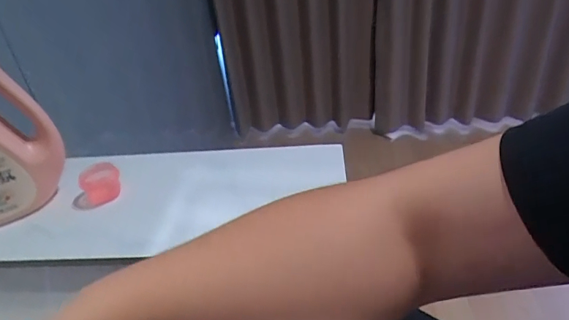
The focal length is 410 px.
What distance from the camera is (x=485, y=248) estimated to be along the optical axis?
257 millimetres

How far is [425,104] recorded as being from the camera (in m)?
2.103

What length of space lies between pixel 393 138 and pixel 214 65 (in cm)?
95.6

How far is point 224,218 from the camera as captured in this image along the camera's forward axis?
0.449m

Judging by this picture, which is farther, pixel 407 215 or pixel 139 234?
pixel 139 234

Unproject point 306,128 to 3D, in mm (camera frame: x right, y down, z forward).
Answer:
(113, -167, 2175)

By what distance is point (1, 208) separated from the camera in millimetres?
431

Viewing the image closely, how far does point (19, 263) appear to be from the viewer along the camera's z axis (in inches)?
15.58

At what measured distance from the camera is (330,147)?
0.514 meters

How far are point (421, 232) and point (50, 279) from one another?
348mm

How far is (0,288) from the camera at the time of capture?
16.04 inches

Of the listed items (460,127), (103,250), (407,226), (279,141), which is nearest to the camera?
(407,226)

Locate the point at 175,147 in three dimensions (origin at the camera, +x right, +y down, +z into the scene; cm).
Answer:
(-66.6, -7.4, 254.5)

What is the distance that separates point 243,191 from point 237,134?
199.8 cm

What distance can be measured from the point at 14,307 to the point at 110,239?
0.124 metres

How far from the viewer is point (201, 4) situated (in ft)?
5.368

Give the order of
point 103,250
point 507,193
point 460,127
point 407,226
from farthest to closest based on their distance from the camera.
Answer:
point 460,127
point 103,250
point 407,226
point 507,193

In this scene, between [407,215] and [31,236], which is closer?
[407,215]

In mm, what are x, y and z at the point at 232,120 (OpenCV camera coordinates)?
(-292, -226, 2348)

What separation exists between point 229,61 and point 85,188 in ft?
5.108

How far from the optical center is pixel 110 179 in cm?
45.9

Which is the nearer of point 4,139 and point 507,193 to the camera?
point 507,193

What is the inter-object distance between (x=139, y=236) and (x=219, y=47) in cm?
157.0
